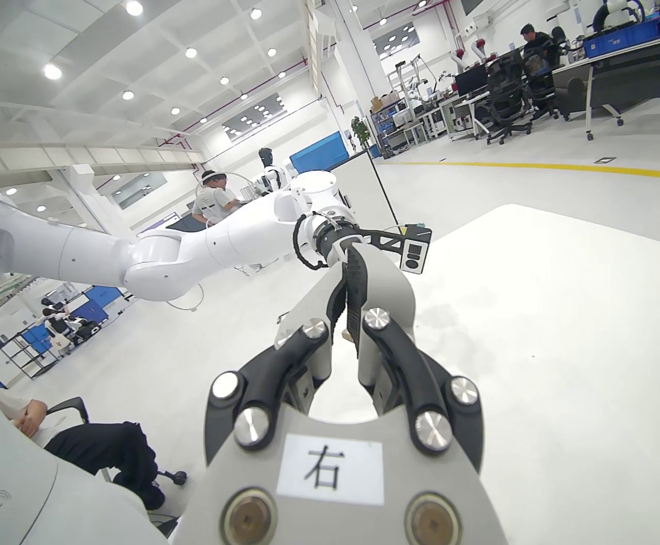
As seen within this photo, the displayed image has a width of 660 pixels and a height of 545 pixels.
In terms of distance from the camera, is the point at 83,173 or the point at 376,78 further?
the point at 376,78

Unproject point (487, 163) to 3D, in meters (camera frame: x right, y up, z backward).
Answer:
(2.010, 1.201, -3.074)

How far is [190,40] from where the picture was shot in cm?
370.5

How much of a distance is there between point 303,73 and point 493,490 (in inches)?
291.76

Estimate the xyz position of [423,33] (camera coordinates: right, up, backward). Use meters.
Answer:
(2.182, 5.199, -5.437)

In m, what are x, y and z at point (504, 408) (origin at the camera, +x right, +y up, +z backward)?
(0.177, -0.154, -0.236)

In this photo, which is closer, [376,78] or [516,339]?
[516,339]

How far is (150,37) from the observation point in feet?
10.797

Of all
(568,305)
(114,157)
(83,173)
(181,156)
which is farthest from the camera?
(181,156)

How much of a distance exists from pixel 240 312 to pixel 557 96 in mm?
4694

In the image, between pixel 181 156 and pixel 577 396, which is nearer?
pixel 577 396

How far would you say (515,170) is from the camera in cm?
248.8

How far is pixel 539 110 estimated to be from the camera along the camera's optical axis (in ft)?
11.401

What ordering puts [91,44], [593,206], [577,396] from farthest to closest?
1. [91,44]
2. [593,206]
3. [577,396]

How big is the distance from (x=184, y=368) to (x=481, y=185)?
3.564m

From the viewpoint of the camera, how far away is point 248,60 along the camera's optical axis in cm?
491.2

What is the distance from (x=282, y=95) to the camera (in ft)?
19.508

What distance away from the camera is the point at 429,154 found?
503.5 centimetres

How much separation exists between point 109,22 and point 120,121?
7.152ft

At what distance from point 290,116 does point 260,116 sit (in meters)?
0.776

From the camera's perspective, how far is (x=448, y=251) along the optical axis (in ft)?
1.708

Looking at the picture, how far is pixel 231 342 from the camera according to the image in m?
2.293

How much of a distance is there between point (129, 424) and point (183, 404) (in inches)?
33.28
